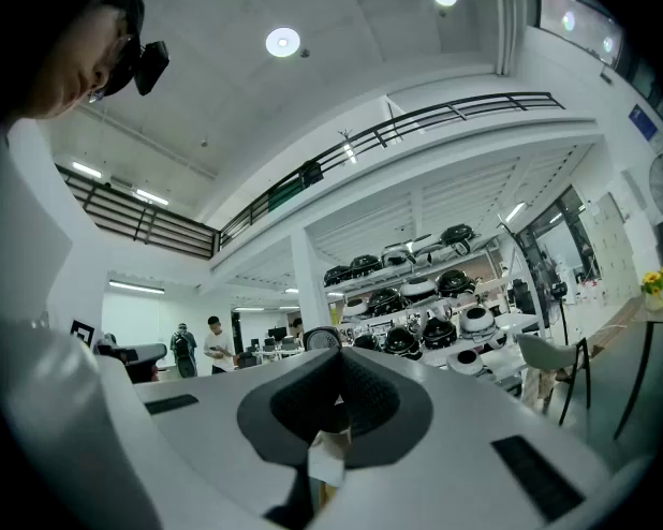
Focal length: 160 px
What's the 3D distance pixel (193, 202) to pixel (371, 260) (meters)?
5.501 m
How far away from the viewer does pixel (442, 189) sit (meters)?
1.982 m
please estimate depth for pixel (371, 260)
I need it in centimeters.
161.5 cm
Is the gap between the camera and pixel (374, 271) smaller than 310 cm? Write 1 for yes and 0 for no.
1
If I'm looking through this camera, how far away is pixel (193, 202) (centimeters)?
397.2 cm
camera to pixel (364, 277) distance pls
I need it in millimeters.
1558 mm
